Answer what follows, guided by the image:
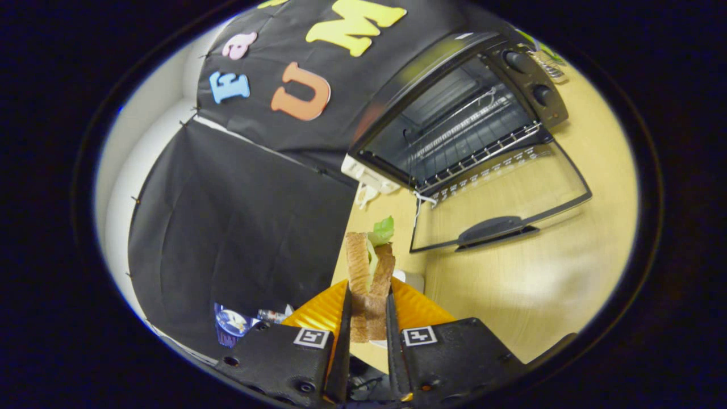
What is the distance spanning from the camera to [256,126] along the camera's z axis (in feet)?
2.661

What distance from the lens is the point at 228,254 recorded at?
2.452ft

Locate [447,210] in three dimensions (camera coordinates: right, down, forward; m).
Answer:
(0.155, -0.003, 0.335)

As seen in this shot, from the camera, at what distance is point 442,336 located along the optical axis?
56mm

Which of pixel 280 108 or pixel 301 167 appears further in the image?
pixel 301 167

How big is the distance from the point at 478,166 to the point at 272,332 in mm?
353

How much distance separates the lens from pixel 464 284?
225mm

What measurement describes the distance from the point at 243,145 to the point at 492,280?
4.151ft

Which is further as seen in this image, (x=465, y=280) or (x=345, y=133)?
(x=345, y=133)

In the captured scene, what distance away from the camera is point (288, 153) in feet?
3.128

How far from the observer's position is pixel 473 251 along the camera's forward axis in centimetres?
24.3

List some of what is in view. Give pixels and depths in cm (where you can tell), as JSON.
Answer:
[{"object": "sandwich", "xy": [370, 273], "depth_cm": 12.0}, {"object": "toaster oven", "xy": [454, 113]}, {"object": "wooden tabletop", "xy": [539, 284]}, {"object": "wire rack", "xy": [477, 147]}]

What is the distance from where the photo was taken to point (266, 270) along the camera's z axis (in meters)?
0.822

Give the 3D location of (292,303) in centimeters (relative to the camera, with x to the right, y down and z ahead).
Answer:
(-40.8, 57.1, 83.8)

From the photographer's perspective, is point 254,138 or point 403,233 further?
point 254,138

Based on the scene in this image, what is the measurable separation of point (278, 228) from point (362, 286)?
2.975ft

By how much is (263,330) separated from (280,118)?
99.8cm

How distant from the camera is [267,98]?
64.9 cm
